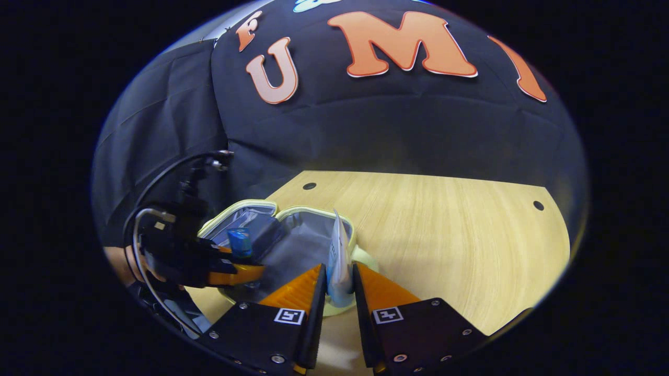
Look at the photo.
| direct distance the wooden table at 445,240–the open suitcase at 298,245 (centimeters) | 34 |
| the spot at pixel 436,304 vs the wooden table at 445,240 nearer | spot at pixel 436,304 |
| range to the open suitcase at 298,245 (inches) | 15 |
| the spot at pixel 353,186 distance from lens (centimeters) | 60 |
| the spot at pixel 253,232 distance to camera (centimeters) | 34 |
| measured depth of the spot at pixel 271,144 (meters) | 0.76 |
